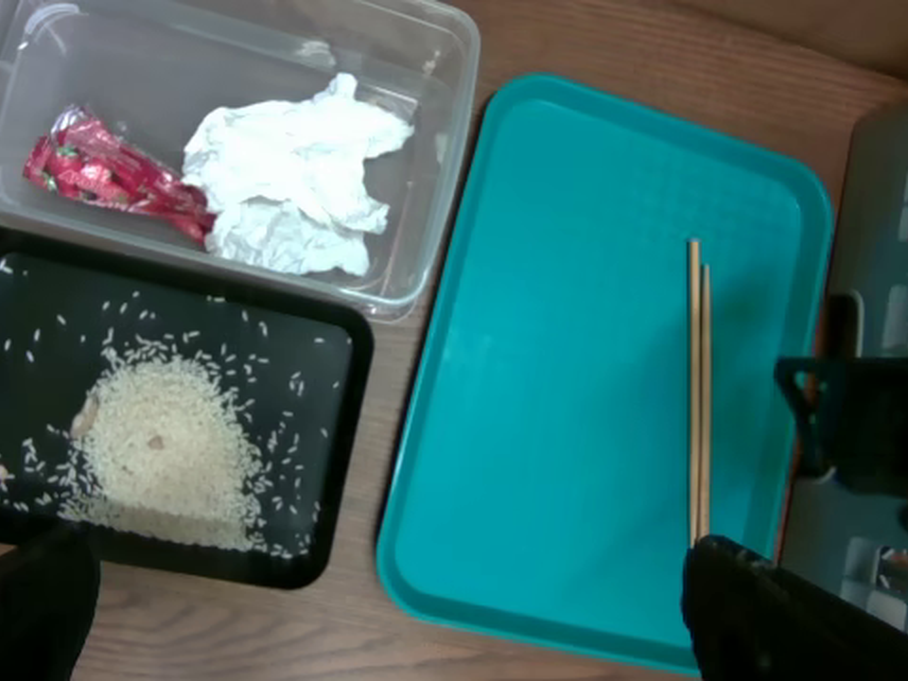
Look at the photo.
**What advance is still needed to bring the fingertips level with the teal tray at 532,538 in cm?**
Looks like 28 cm.

**need to line the fingers up with the teal tray at 532,538, which way, left or right?**
I'm going with right.

